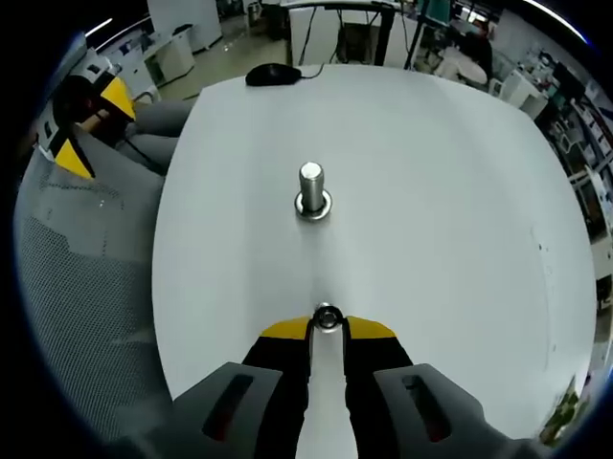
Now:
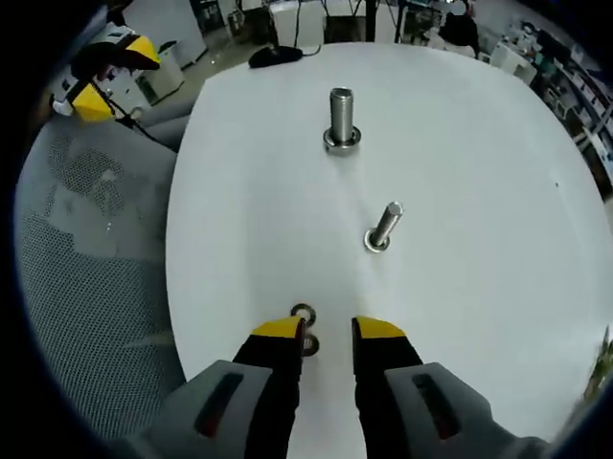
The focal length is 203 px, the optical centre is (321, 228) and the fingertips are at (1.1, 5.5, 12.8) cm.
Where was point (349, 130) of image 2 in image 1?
[318, 202]
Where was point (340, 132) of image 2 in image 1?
[310, 204]
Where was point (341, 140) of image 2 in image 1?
[310, 209]
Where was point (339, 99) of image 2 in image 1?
[308, 180]
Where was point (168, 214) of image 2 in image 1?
[156, 228]
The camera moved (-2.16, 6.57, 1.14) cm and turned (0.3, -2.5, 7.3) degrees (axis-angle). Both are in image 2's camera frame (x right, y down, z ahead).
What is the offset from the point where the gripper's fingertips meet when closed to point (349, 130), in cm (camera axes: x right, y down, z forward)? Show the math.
Match in image 1: (318, 202)
Lens distortion: too large to triangulate
Estimated depth ~ 16.5 cm
Right of the camera ~ 2.5 cm
Down from the camera ~ -8.7 cm
Offset = (right, down, depth) - fingertips = (2.5, -8.7, 16.5) - (1.1, 5.5, 12.8) = (1.4, -14.2, 3.7) cm
Between the fingers? no
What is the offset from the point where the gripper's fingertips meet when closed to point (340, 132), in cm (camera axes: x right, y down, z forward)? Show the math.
Match in image 1: (310, 204)
Lens distortion: too large to triangulate
Estimated depth ~ 16.5 cm
Right of the camera ~ 1.7 cm
Down from the camera ~ -8.5 cm
Offset = (right, down, depth) - fingertips = (1.7, -8.5, 16.5) - (1.1, 5.5, 12.8) = (0.6, -14.0, 3.7) cm
Between the fingers? no
